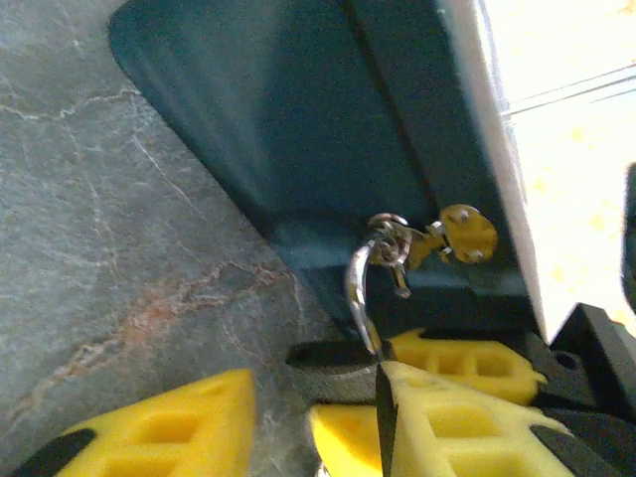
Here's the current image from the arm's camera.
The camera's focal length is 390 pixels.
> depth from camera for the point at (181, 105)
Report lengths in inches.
3.8 inches
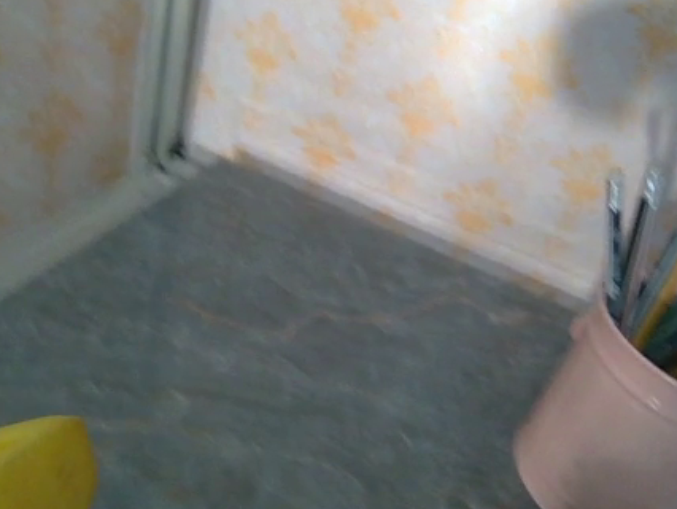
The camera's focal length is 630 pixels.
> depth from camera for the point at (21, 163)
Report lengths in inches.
17.8 inches
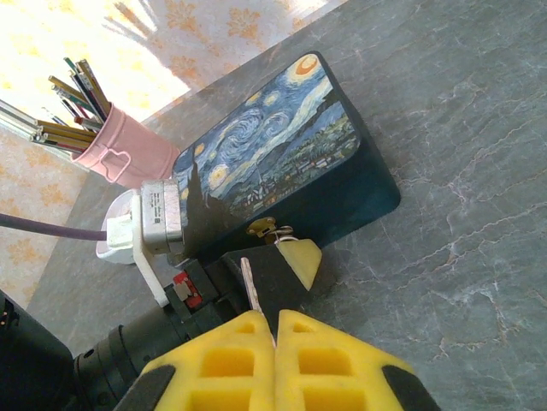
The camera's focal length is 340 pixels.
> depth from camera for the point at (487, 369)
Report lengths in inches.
6.7 inches
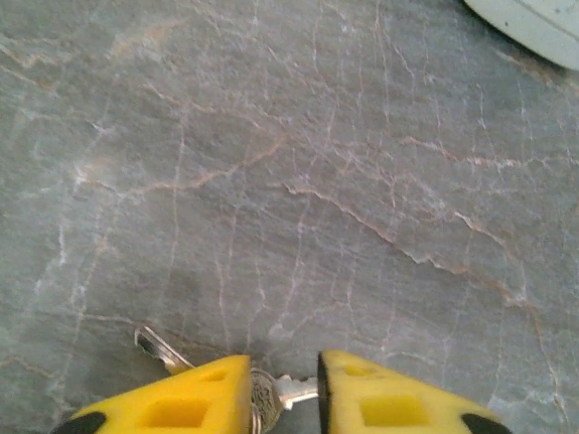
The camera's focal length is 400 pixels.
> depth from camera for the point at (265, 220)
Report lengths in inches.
4.7 inches
